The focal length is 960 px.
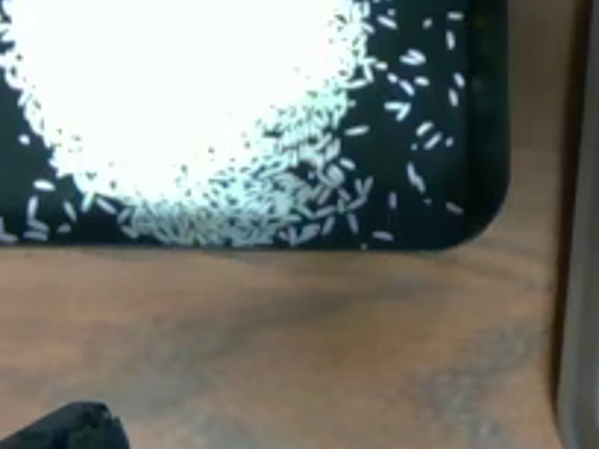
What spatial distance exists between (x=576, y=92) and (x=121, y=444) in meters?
0.26

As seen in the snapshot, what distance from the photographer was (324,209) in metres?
0.32

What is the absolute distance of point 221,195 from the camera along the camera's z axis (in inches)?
12.85

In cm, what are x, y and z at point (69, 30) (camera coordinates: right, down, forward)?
(-7.4, -6.5, 34.1)

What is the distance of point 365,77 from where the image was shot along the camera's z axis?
0.33 m

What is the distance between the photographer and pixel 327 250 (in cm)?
32.2

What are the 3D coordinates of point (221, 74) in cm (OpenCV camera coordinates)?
(-2.5, -5.0, 33.4)

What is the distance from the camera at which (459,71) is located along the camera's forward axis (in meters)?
0.33

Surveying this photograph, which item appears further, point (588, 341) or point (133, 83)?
point (133, 83)

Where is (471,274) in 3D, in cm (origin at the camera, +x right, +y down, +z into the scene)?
(5.7, 1.7, 31.8)

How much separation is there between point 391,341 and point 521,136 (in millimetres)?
82

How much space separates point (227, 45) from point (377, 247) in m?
0.09

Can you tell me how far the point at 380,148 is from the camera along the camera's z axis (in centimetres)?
32.5

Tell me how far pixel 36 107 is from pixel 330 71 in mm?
93

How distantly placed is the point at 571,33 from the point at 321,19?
89 millimetres

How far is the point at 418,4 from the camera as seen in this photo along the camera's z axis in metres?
0.34

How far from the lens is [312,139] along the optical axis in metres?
0.33

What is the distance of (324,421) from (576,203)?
0.349 feet

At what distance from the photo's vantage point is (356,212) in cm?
32.2

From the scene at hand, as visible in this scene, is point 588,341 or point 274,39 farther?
point 274,39

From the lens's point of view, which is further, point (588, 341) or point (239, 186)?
point (239, 186)
